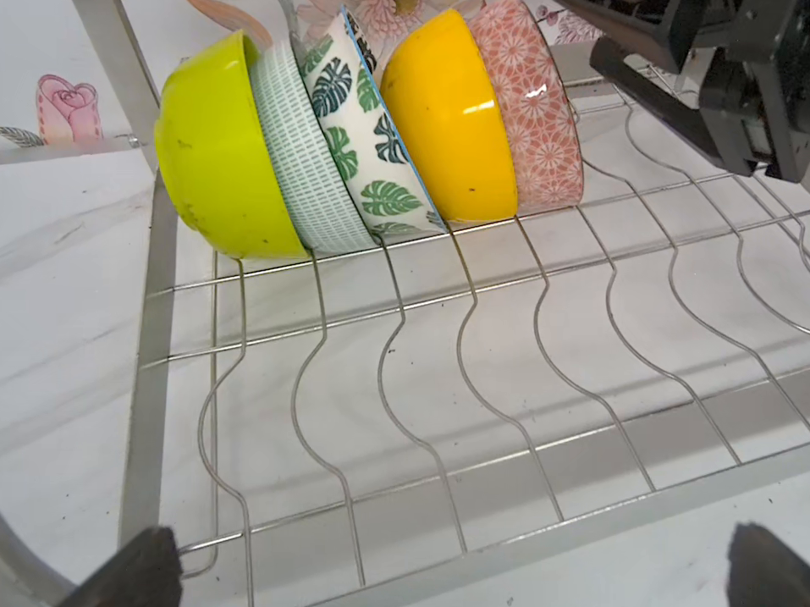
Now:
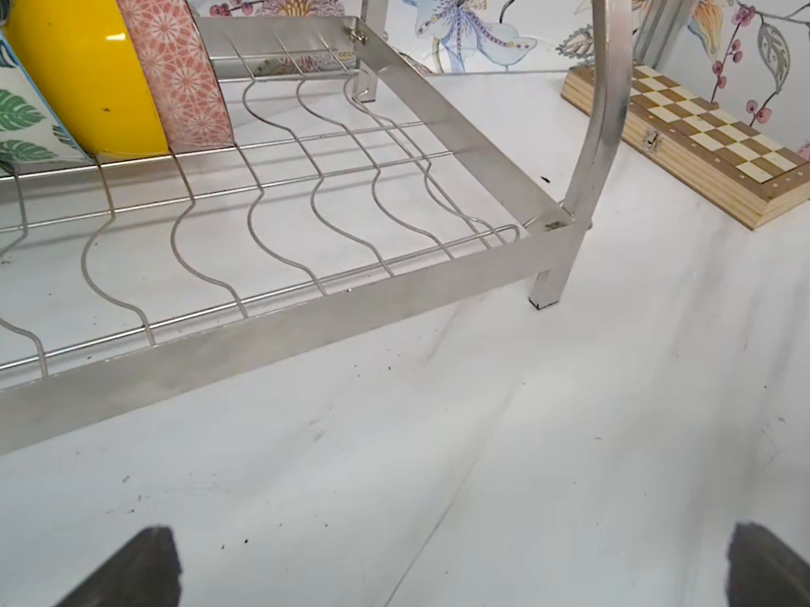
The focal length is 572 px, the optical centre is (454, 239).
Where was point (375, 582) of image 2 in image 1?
out of view
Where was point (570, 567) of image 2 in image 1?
out of view
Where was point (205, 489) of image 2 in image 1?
out of view
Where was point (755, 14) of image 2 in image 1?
out of view
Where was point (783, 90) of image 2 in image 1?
out of view
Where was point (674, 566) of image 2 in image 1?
out of view
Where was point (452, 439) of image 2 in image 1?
out of view
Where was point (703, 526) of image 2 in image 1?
out of view
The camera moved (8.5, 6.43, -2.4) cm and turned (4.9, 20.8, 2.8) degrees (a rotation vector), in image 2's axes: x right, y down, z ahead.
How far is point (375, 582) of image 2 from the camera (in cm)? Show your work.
In image 1: out of view, so can't triangulate
Depth ≈ 23.0 cm
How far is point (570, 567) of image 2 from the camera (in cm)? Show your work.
In image 1: out of view, so can't triangulate
Depth ≈ 25.0 cm
